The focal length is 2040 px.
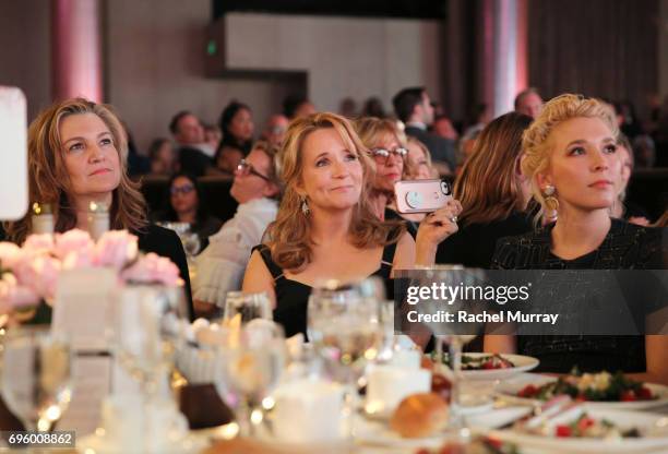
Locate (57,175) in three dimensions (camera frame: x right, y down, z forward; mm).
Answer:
(-817, -153, 6018)

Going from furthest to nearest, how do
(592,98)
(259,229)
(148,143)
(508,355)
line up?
(148,143)
(259,229)
(592,98)
(508,355)

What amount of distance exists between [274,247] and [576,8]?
17693 millimetres

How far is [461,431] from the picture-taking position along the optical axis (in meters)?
2.99

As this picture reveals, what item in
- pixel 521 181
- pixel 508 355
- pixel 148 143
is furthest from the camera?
pixel 148 143

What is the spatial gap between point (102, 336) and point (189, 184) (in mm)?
8071

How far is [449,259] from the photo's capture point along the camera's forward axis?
6.87m

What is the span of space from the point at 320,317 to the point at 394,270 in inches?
106

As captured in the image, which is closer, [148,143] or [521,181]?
[521,181]

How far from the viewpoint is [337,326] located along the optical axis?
322cm

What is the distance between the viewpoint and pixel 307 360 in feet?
10.1

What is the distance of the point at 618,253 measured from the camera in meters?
5.02

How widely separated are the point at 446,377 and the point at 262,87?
783 inches

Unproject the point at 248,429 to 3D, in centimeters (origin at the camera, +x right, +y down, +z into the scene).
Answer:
(-12, 29, 294)

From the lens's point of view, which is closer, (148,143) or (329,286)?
(329,286)

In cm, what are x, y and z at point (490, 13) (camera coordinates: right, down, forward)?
(158, -215, 2050)

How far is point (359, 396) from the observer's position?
3.69 meters

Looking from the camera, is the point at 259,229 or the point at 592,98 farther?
the point at 259,229

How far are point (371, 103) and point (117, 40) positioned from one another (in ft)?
14.5

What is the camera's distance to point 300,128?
612cm

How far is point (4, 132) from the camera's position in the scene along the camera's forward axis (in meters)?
3.34

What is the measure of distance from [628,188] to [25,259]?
8540mm

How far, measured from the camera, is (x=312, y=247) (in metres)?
6.05
